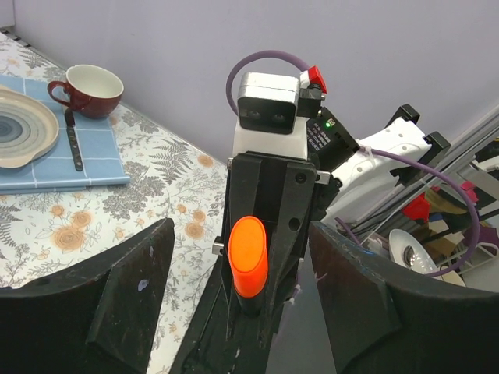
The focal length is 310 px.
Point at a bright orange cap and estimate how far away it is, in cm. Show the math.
Position in the image: (248, 237)
Edges: (228, 258), (266, 256)
Span in pixels = √((266 − 228)² + (258 − 256)²) = 38 px
Real span ≈ 1.6 cm
Distance = focal length × real span ÷ span in pixels = 310 × 1.6 ÷ 38 = 13.1 cm
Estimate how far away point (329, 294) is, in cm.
11.3
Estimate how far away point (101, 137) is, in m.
0.648
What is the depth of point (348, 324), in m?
0.093
